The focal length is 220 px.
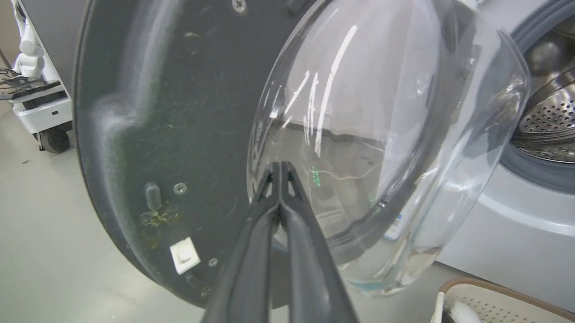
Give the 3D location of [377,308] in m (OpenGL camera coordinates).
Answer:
(0.219, -0.365, -0.510)

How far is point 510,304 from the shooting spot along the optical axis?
370 millimetres

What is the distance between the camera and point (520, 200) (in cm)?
39.1

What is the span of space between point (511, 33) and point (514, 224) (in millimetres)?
354

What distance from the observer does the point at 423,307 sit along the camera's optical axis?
49.5 centimetres

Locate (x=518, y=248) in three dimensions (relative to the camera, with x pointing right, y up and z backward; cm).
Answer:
(48.1, -19.0, -42.1)

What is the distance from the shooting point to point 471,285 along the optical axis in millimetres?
391

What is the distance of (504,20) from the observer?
299 mm

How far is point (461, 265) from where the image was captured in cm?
52.5

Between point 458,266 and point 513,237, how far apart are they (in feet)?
0.54

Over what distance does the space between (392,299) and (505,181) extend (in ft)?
1.17

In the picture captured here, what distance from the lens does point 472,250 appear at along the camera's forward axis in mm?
487

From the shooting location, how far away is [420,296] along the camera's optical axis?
0.52 metres

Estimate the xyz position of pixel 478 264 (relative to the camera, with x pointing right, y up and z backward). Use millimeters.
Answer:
(457, -258, -494)

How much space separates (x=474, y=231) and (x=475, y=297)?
0.14m

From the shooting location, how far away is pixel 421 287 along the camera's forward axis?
0.53m
